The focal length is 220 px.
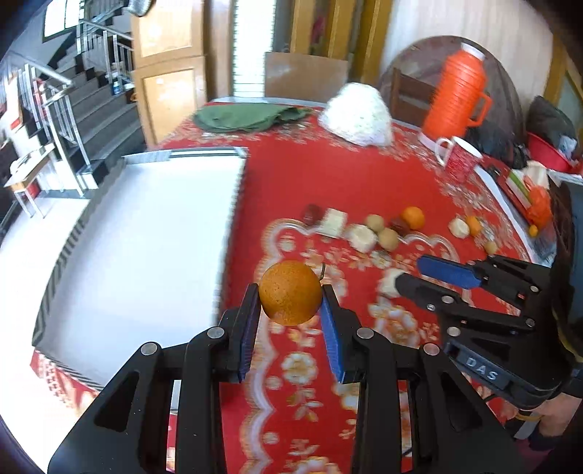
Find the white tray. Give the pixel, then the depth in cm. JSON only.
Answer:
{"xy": [146, 237], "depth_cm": 23.4}

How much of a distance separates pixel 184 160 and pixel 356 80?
3.320ft

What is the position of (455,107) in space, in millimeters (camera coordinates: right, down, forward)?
(427, -337, 382)

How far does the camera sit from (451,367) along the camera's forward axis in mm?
52

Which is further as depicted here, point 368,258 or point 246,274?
point 368,258

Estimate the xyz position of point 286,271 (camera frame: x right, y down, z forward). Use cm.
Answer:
(-0.1, 1.6, 10.8)

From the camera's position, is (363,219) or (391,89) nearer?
(363,219)

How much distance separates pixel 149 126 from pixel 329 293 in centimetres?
132.0

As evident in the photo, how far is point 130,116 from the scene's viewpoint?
181.0 cm

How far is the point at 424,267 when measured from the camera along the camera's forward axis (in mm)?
165

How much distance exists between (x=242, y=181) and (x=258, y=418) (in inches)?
10.40

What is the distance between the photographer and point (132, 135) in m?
1.71

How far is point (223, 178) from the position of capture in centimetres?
31.0

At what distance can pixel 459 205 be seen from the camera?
347 millimetres

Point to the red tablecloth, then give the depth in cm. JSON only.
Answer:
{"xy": [328, 175], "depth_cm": 34.4}

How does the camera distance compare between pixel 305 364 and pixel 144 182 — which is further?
pixel 144 182

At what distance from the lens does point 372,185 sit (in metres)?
0.34

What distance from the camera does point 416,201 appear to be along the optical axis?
33.1cm

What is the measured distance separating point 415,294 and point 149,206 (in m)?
0.32
